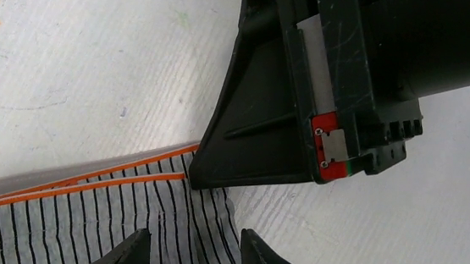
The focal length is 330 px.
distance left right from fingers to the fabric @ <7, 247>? 8.8 centimetres left.
